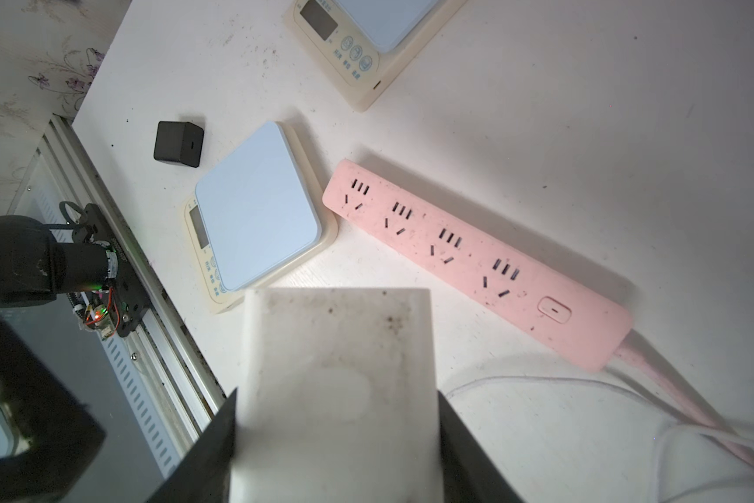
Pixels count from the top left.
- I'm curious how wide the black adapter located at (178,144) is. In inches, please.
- Approximately 2.3 inches.
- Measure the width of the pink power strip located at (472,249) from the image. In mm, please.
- 42 millimeters wide.
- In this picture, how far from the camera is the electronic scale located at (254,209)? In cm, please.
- 29.3 centimeters.
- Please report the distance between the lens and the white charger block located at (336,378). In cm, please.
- Roughly 7.4 centimeters.
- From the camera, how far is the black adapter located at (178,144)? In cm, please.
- Roughly 35.3 centimeters from the viewpoint.
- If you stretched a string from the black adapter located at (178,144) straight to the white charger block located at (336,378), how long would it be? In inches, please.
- 14.4 inches or so.
